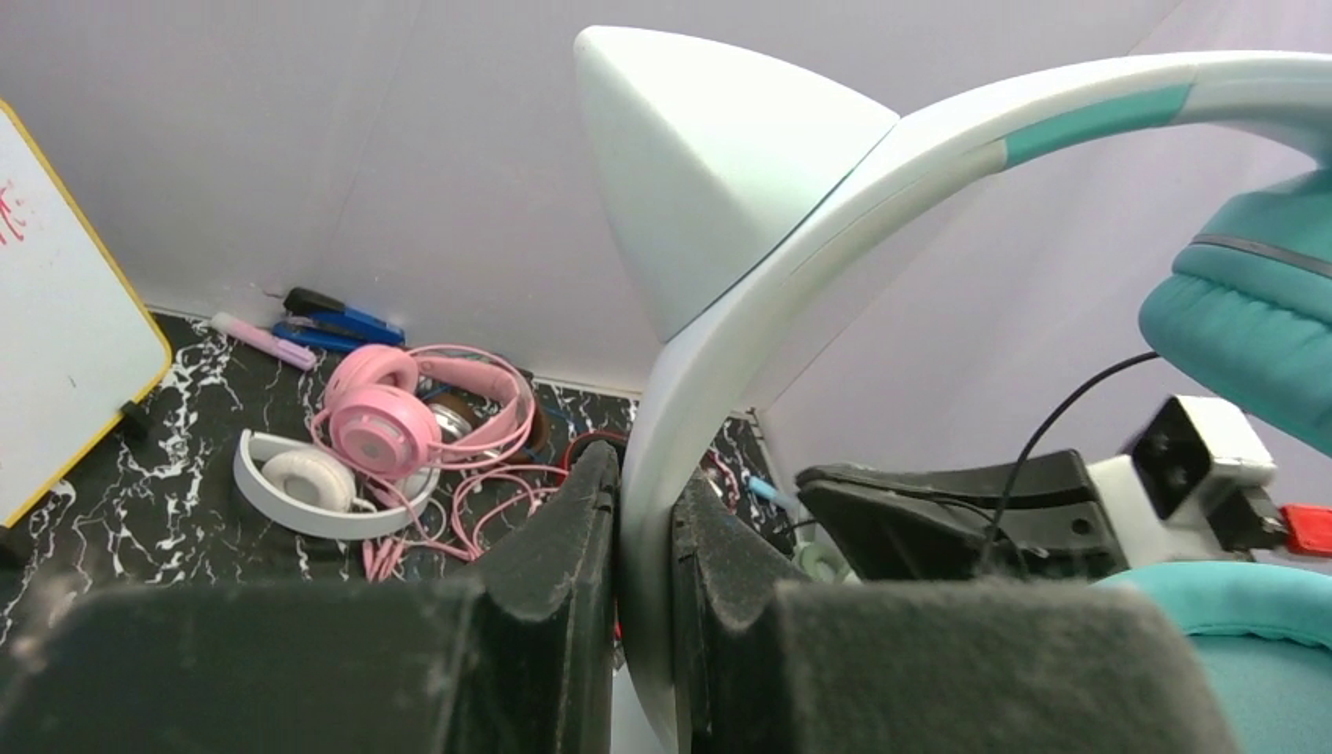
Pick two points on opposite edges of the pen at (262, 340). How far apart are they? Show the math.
True size ≈ 12.2 cm
Edge pixels: (212, 318), (314, 363)
Size in pixels = √((314 − 212)² + (363 − 318)²) = 111 px
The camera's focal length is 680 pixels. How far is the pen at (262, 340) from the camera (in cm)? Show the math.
Distance = focal length × true size ÷ size in pixels = 680 × 12.2 ÷ 111 = 74.7 cm
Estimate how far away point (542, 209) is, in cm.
83.2
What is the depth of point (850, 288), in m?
1.104
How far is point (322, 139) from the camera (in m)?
0.696
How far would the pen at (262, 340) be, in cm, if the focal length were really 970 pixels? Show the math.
Distance = focal length × true size ÷ size in pixels = 970 × 12.2 ÷ 111 = 106.6 cm
